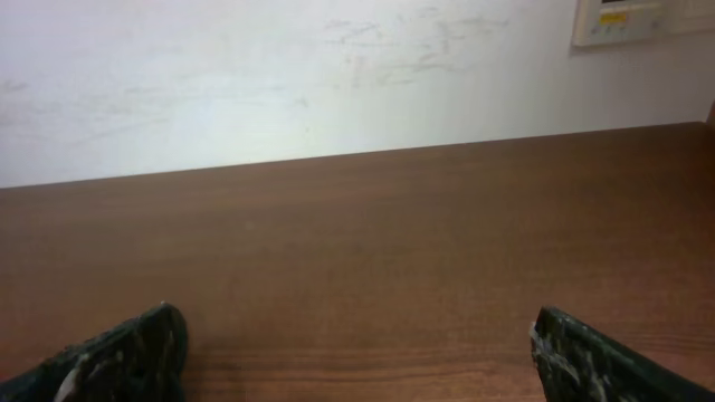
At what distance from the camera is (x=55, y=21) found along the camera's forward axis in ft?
1.728

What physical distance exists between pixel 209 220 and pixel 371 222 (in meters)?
0.220

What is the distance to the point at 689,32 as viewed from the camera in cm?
52.7

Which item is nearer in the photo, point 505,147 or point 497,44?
point 497,44

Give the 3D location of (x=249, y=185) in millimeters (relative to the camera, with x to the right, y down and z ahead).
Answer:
(-163, -21, 564)

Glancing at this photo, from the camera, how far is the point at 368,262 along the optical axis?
37.9 centimetres

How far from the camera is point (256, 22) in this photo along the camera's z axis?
0.527 m

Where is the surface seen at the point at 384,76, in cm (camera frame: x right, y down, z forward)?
(4.7, -19.1, 56.3)

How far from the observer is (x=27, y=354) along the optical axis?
12.57 inches

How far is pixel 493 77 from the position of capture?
0.562 metres

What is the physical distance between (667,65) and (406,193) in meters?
0.458

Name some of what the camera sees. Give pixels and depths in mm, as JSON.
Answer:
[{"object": "pale wall", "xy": [279, 77], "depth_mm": 563}]

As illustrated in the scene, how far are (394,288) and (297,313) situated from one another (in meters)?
0.093

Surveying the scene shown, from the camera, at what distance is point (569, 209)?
422mm

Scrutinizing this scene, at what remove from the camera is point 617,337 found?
27.2cm

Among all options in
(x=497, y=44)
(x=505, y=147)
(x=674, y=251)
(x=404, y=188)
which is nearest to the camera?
(x=674, y=251)

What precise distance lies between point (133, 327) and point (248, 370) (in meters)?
0.232

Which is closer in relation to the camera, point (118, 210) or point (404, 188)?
point (404, 188)
